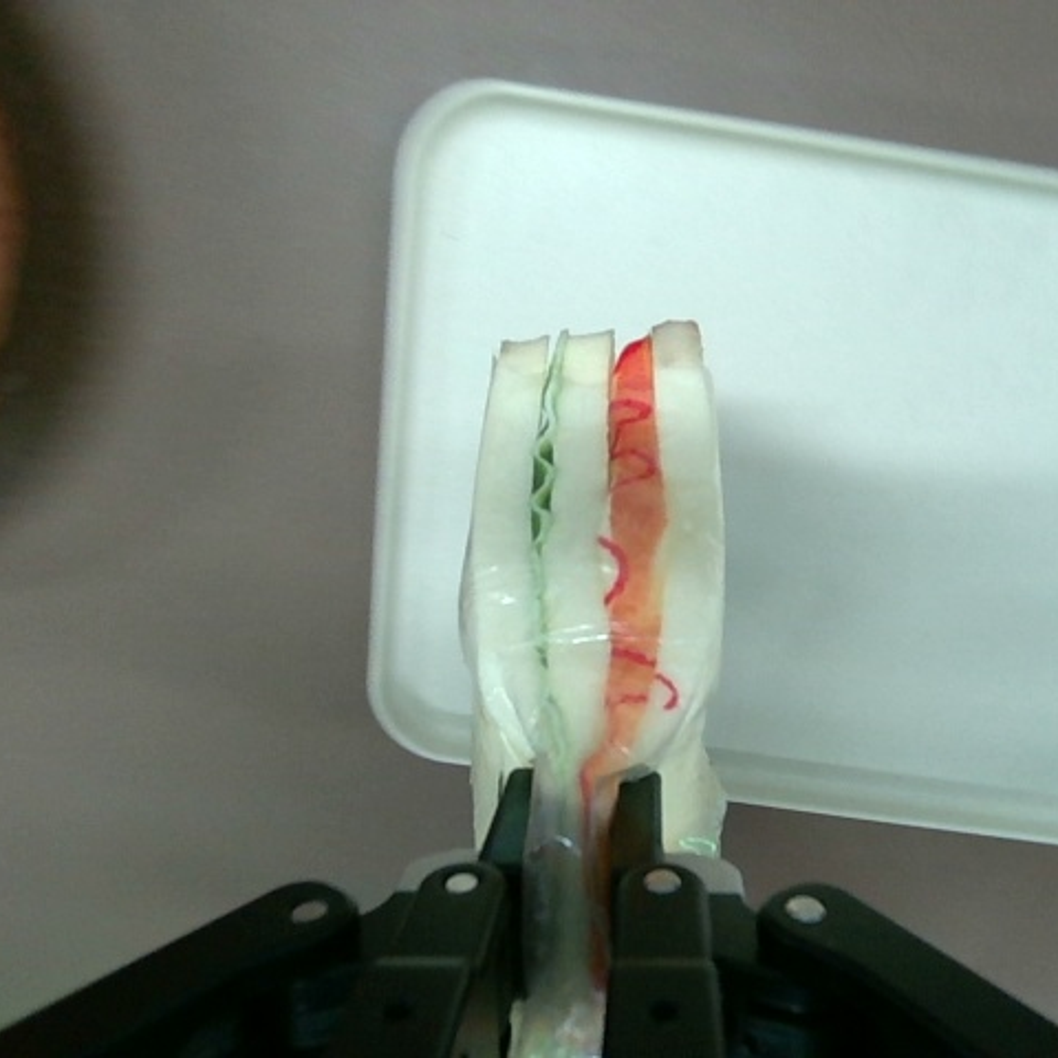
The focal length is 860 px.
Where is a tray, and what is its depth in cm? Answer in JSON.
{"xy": [1034, 441], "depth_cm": 33.4}
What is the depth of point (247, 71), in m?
0.30
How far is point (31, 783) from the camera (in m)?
0.39
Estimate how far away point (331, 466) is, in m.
0.34
